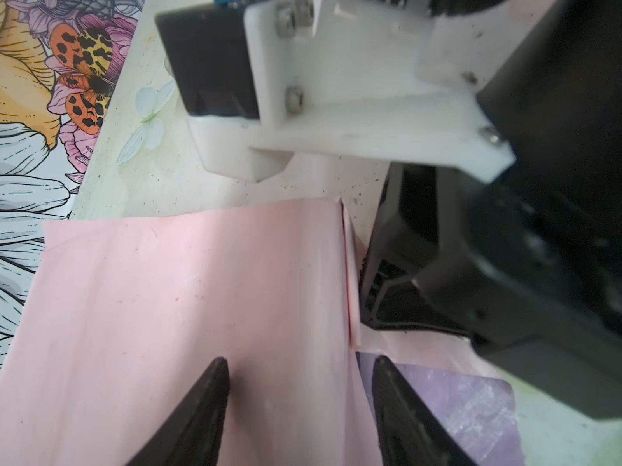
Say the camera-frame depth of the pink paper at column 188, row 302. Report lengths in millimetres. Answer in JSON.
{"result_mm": 115}
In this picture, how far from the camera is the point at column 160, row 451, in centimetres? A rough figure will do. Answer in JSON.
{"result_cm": 6}
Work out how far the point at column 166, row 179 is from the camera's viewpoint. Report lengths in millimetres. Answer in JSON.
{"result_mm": 269}
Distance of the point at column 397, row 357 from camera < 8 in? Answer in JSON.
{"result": true}
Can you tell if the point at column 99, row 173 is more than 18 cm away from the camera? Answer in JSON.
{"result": true}
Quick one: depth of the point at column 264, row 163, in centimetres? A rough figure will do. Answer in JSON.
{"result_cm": 8}
